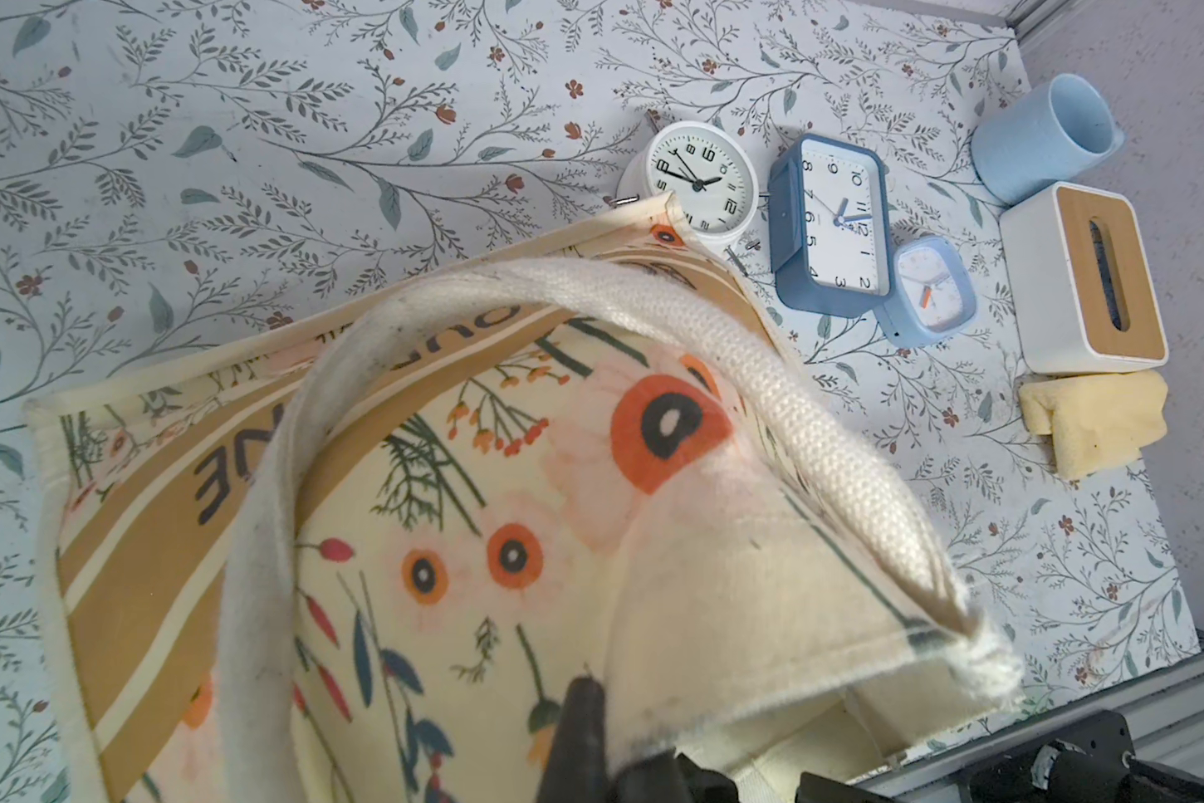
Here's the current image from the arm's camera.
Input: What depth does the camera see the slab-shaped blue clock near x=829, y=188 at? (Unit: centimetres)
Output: 49.7 cm
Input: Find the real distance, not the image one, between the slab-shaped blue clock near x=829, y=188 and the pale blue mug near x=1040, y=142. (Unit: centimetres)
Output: 25.1 cm
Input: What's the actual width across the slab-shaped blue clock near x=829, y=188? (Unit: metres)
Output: 0.108 m
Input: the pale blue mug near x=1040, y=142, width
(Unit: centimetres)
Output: 8.9 cm
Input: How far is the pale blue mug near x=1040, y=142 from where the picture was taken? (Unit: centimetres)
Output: 55.8 cm
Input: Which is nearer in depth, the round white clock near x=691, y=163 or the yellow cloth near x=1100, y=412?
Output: the round white clock
